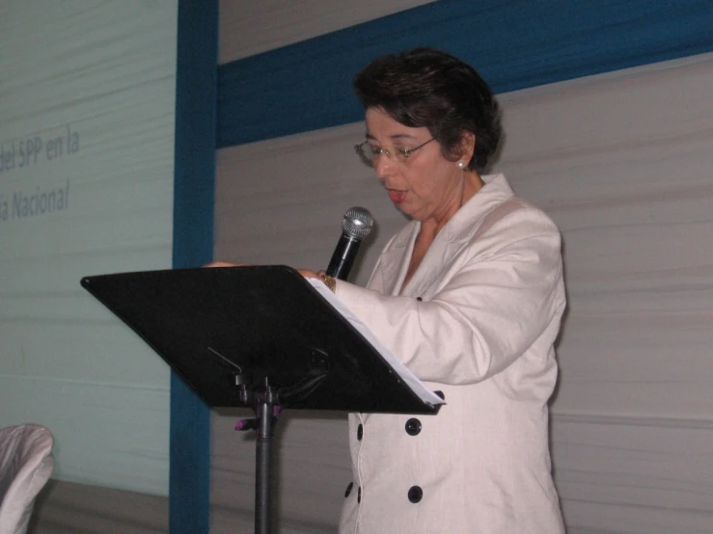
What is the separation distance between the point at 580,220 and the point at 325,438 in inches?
46.0

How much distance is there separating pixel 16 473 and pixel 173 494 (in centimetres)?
189

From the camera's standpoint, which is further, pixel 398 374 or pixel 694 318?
pixel 694 318

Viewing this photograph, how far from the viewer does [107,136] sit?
3.76 metres

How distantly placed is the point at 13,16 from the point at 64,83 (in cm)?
56

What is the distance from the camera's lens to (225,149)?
3408mm

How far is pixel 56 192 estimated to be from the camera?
153 inches

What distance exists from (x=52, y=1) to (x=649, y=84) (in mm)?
2907

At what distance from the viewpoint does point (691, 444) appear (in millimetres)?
2072

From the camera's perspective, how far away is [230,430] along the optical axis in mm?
3248

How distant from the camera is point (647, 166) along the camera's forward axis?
7.23 ft

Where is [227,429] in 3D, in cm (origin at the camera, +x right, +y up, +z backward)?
(-48, -60, -327)

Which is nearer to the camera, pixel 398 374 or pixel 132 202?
pixel 398 374

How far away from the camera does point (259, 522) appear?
1.34m

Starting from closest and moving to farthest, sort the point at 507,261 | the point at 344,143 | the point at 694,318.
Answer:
1. the point at 507,261
2. the point at 694,318
3. the point at 344,143

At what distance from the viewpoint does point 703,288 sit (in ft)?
6.85

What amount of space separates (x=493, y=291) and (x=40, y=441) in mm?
891

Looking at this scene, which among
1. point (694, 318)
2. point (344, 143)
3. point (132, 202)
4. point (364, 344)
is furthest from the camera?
point (132, 202)

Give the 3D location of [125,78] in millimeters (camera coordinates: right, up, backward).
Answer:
(-971, 794, -3727)

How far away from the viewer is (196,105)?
345cm

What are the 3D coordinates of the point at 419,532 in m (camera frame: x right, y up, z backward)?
(0.11, -0.47, -1.56)

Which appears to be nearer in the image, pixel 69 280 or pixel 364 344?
pixel 364 344

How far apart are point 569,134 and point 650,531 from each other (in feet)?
3.38
